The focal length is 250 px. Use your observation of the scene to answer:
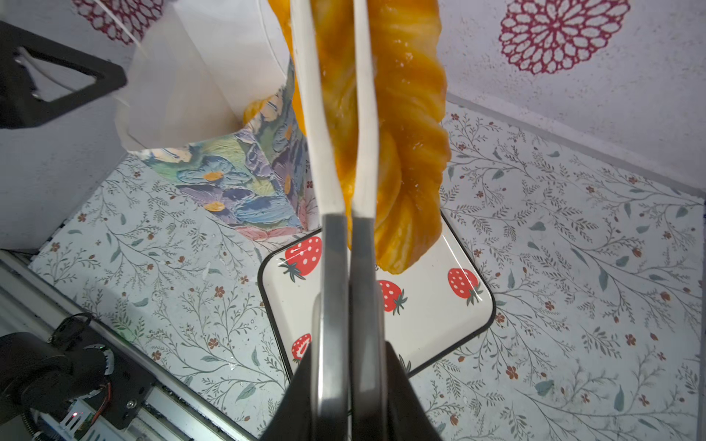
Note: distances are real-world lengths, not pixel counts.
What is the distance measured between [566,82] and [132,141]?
70.1 cm

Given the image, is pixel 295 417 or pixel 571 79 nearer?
pixel 295 417

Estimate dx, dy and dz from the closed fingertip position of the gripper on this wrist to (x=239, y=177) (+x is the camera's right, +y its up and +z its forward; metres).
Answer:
(-0.126, 0.091, 0.190)

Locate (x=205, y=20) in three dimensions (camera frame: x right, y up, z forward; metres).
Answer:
(-0.185, 0.231, 0.313)

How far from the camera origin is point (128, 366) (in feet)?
1.29

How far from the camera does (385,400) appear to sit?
0.06 metres

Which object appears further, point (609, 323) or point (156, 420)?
point (609, 323)

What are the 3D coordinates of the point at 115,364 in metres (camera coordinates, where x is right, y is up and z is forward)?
(-0.378, -0.225, 0.396)

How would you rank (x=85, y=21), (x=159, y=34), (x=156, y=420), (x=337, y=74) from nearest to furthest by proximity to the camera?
(x=337, y=74)
(x=159, y=34)
(x=156, y=420)
(x=85, y=21)

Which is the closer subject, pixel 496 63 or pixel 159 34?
pixel 159 34

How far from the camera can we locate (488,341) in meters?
0.41

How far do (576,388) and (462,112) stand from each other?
1.692 ft

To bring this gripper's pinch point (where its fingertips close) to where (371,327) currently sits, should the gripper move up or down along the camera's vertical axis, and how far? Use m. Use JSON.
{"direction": "up", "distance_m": 0.024}

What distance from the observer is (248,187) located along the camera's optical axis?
1.005 feet

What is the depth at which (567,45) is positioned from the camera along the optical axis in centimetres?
43.6

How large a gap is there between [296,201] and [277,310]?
181 mm

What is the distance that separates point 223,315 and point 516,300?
0.51 m

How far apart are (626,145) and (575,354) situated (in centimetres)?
42.5

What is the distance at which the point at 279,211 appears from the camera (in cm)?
37.2

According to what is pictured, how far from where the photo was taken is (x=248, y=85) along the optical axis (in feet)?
1.32

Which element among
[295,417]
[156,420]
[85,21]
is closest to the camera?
[295,417]

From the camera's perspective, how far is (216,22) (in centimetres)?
31.9

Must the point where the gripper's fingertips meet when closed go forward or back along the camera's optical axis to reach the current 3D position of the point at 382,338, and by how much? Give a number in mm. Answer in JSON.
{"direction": "back", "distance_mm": 28}

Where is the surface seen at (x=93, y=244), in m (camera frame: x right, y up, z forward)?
(-0.493, -0.054, 0.473)

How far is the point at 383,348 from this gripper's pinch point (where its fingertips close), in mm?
35

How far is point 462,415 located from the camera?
37.3 cm

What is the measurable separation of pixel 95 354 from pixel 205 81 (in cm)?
42.5
